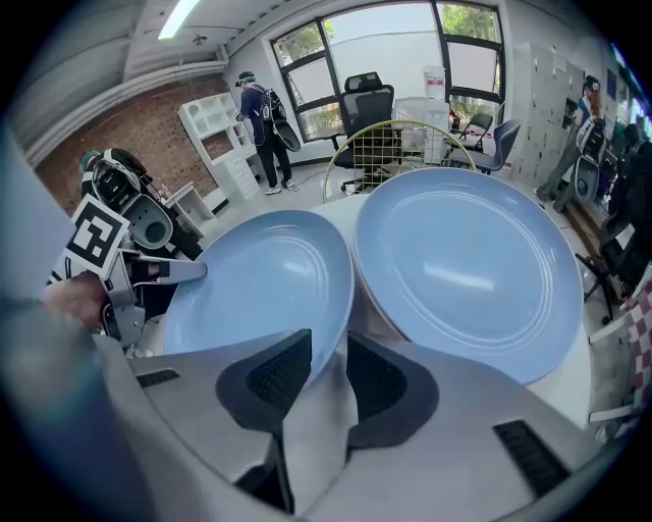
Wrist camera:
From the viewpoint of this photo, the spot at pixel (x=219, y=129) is 1952 millimeters away.
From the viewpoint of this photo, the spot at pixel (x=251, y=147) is 2376 millimeters away.
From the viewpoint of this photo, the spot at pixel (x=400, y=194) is 187 millimeters away.
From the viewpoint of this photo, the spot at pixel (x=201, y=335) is 148 millimeters away.
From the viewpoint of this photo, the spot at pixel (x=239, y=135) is 2307 millimeters away.
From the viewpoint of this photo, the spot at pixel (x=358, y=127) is 1219 millimeters away.
